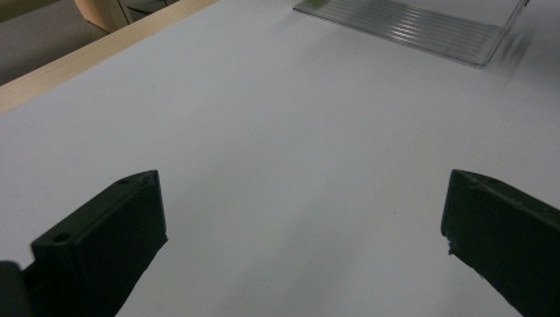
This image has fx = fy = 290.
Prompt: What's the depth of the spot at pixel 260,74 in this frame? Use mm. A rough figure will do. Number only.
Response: 312

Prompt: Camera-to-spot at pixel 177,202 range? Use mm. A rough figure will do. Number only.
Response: 217

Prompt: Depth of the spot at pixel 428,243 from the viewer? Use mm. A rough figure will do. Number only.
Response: 191

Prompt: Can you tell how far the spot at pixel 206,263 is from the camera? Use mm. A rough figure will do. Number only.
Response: 188

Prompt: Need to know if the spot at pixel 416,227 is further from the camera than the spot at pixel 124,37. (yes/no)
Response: no

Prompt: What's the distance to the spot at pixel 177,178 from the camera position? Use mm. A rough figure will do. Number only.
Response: 230

